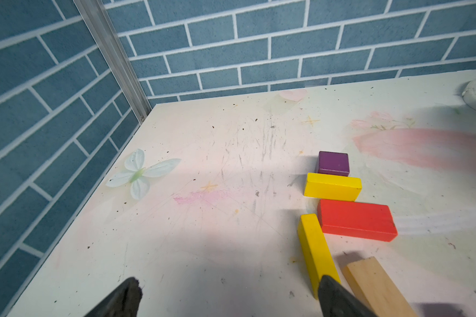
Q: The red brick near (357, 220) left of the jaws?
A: No.
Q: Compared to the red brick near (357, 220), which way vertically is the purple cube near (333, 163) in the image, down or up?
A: Up.
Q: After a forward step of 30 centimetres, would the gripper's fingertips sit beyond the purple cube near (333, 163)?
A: Yes.
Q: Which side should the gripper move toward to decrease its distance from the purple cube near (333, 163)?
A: Right.
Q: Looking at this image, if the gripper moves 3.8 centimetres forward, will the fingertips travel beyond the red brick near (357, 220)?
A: No.
